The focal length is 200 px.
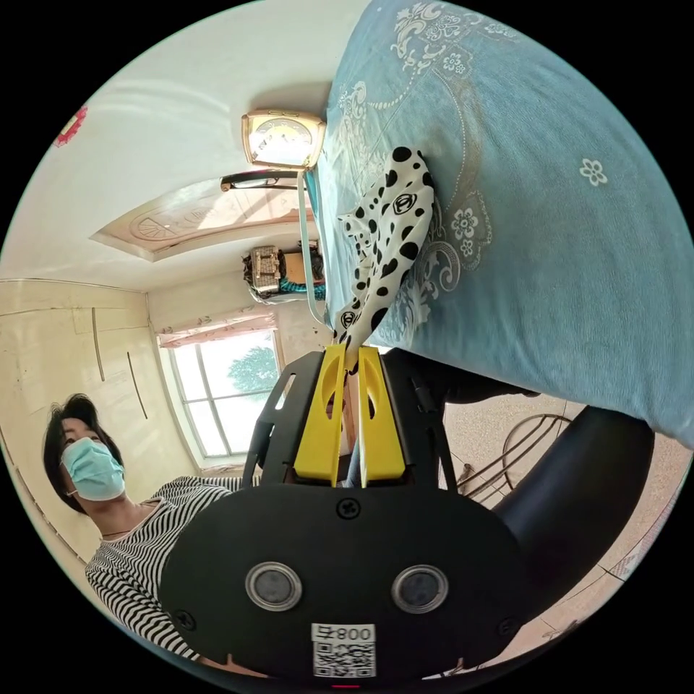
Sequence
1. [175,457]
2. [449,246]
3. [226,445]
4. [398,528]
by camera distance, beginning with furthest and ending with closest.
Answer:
[226,445]
[175,457]
[449,246]
[398,528]

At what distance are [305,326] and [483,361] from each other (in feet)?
10.206

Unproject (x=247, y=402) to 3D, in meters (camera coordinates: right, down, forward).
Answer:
(-1.769, 0.856, 3.347)

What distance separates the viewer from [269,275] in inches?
83.08

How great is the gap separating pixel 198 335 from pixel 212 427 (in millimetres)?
1868

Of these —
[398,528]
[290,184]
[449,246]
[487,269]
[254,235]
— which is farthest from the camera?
[254,235]

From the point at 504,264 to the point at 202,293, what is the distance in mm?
3502

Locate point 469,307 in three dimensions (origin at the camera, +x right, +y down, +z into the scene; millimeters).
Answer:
(130, -49, 186)

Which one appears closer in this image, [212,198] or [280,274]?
[212,198]

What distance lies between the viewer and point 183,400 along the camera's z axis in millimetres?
3065

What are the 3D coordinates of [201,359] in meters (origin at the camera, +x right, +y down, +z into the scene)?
(-2.508, 0.087, 2.999)

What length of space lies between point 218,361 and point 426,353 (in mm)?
3623

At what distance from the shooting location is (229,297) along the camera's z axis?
2.709 m

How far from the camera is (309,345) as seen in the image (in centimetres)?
323.3

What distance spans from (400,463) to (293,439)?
39 millimetres

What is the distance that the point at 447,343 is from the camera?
0.231 m

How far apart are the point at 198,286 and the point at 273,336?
1469 mm

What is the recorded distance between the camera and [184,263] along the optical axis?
6.227 feet

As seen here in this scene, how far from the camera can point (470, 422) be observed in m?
0.843

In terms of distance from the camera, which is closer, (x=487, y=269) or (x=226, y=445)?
(x=487, y=269)

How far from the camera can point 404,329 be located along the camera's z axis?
1.067 feet

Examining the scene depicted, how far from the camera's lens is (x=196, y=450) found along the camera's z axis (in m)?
3.200
